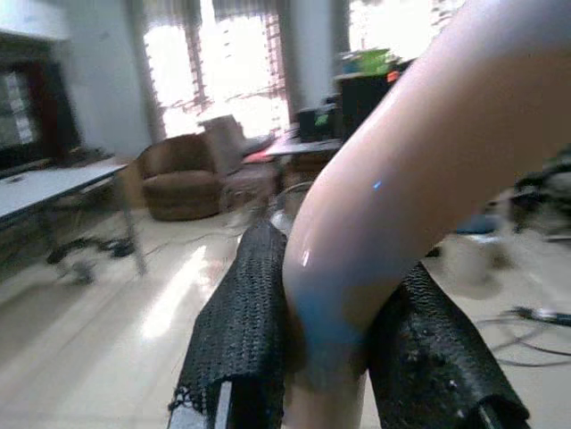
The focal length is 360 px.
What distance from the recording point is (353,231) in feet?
0.196

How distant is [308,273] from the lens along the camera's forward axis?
63mm

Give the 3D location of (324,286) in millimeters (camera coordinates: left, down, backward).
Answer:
(-7, 13, -62)

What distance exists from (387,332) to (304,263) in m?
0.019

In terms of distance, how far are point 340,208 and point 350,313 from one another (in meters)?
0.019

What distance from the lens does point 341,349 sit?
0.068 metres

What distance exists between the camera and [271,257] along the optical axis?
0.239 feet

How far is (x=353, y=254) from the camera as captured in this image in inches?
2.36

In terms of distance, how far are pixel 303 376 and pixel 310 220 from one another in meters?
0.032

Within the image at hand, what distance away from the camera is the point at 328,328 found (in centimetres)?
6.5

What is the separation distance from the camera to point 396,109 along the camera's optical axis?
0.062m

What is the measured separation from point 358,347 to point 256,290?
23 mm

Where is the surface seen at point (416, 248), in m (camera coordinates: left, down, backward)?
(-0.022, 0.006, -0.060)

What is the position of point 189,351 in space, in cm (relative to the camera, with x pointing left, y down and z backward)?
(1.5, 2.2, -5.7)

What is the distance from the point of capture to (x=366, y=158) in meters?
0.061

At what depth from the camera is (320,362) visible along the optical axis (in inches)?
2.74
